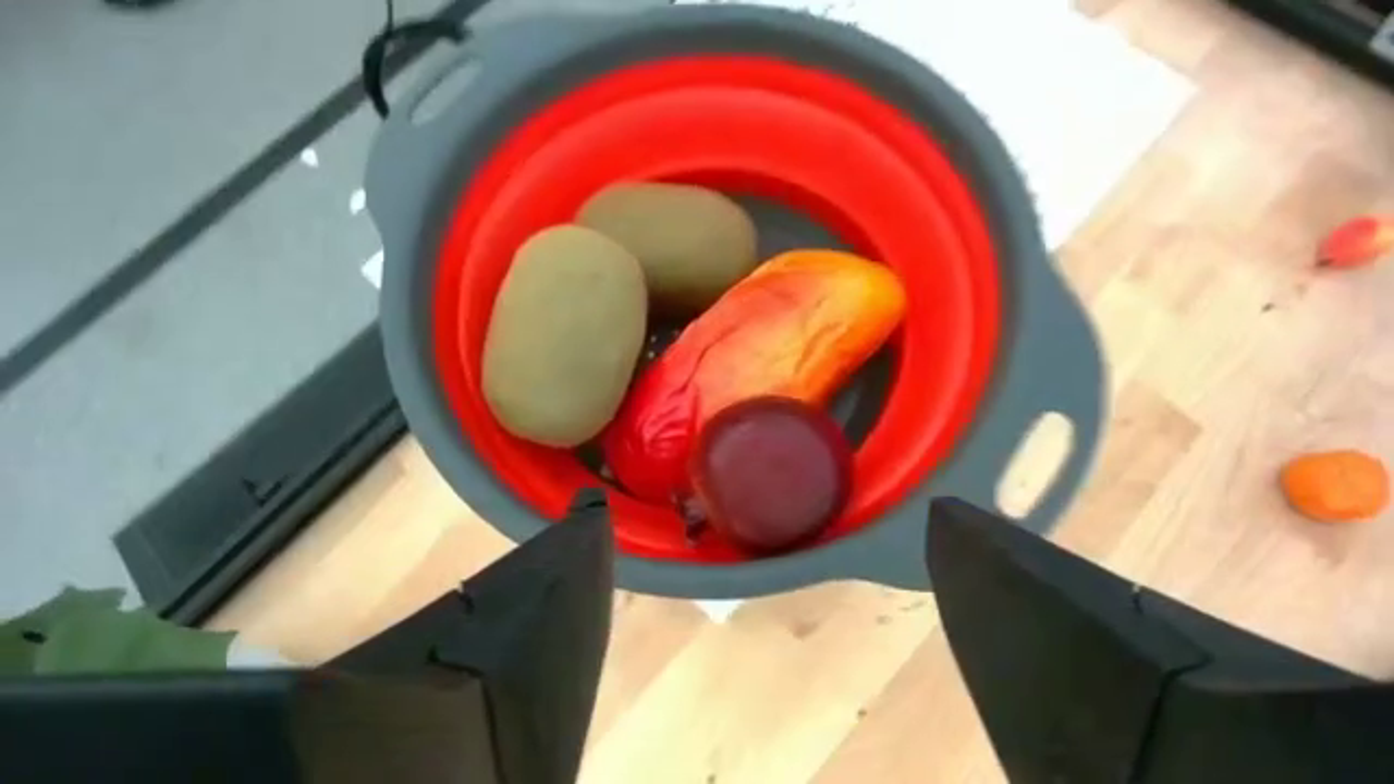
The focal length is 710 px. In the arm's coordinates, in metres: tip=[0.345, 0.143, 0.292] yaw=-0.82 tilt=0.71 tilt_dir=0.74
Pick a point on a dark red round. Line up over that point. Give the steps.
Dark red round: pixel (767, 467)
Spot straight below the gripper: (743, 578)
Error right in the image ≈ 0.007 m
Error up in the image ≈ 0.028 m
Image right, in the arm's axes = (cos(yaw), sin(yaw)) = (cos(-0.82), sin(-0.82)) = (0.682, -0.731)
Image up, in the arm's axes = (-sin(yaw), cos(yaw)) = (0.731, 0.682)
Move = error right · image right + error up · image up = 0.007 · (0.682, -0.731) + 0.028 · (0.731, 0.682) = (0.025, 0.014) m
Target = tip + move = (0.345, 0.143) + (0.025, 0.014) = (0.370, 0.157) m
Length of the move = √(0.025² + 0.014²) = 0.029 m
Lined up before moving (within 0.02 m)? 0.029 ≥ 0.02, so no
